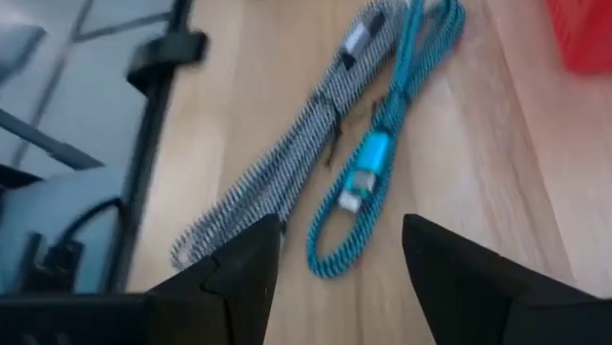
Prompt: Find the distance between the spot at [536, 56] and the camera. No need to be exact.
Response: 14 cm

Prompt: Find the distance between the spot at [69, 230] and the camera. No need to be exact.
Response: 16 cm

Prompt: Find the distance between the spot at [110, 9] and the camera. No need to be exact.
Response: 191 cm

